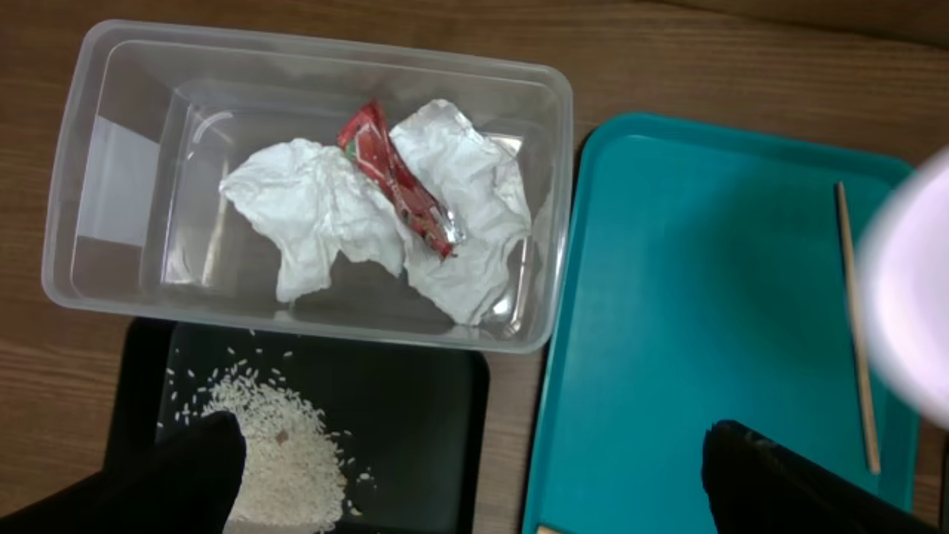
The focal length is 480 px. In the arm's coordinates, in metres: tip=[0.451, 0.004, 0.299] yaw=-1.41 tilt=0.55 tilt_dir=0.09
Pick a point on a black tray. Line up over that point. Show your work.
Black tray: at (401, 393)
Spot straight below the gripper: (458, 352)
Error right in the image ≈ -0.046 m
Error up in the image ≈ -0.039 m
Image right, in the arm's axes = (cos(yaw), sin(yaw)) = (cos(-1.41), sin(-1.41)) = (0.160, -0.987)
Image up, in the arm's axes = (-sin(yaw), cos(yaw)) = (0.987, 0.160)
Move = error right * image right + error up * image up = -0.046 * (0.160, -0.987) + (-0.039) * (0.987, 0.160) = (-0.046, 0.039) m
New position = tip + move = (0.451, 0.004) + (-0.046, 0.039) = (0.405, 0.043) m
Distance to move = sqrt((-0.046)^2 + 0.039^2) = 0.060 m
Lined up already (within 0.02 m)? 0.060 >= 0.02, so no
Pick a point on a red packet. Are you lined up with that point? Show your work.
Red packet: at (364, 141)
Spot straight below the gripper: (458, 352)
Error right in the image ≈ -0.073 m
Error up in the image ≈ 0.155 m
Image right, in the arm's axes = (cos(yaw), sin(yaw)) = (cos(-1.41), sin(-1.41)) = (0.160, -0.987)
Image up, in the arm's axes = (-sin(yaw), cos(yaw)) = (0.987, 0.160)
Move = error right * image right + error up * image up = -0.073 * (0.160, -0.987) + 0.155 * (0.987, 0.160) = (0.141, 0.097) m
New position = tip + move = (0.451, 0.004) + (0.141, 0.097) = (0.592, 0.101) m
Distance to move = sqrt(0.141^2 + 0.097^2) = 0.171 m
Lined up (within 0.02 m)? 0.171 >= 0.02, so no
